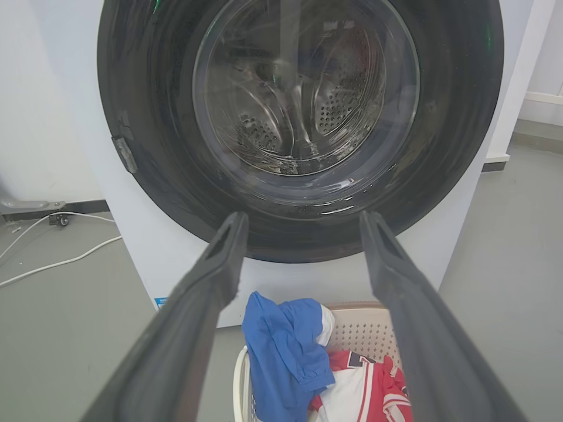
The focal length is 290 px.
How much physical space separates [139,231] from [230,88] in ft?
0.877

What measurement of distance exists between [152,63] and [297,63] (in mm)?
184

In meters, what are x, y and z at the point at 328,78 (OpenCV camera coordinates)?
(0.068, -0.195, 0.413)

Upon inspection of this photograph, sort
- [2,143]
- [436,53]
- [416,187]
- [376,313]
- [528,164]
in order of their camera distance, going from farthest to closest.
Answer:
[528,164] > [2,143] > [376,313] > [416,187] > [436,53]

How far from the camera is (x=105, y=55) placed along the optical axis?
0.318 meters

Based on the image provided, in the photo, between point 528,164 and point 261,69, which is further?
point 528,164

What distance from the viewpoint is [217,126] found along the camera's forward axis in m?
0.422

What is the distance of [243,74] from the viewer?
0.398 metres

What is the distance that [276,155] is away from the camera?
478 millimetres

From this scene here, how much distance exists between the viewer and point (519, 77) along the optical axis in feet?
3.278

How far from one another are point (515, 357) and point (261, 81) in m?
0.726

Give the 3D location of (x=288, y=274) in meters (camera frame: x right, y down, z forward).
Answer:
(0.014, 0.124, 0.565)

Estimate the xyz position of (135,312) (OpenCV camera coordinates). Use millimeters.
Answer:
(-357, 249, 745)

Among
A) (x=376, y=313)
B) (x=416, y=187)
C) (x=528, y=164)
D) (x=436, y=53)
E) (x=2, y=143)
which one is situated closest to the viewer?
(x=436, y=53)

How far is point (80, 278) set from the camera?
862 mm

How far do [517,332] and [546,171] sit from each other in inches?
37.31

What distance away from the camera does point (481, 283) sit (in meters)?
0.715

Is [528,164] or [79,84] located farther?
[528,164]

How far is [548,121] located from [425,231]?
4.976 ft

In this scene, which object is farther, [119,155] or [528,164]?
[528,164]

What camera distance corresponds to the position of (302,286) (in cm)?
58.9

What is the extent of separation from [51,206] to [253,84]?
103.5 cm

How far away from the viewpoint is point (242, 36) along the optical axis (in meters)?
0.366
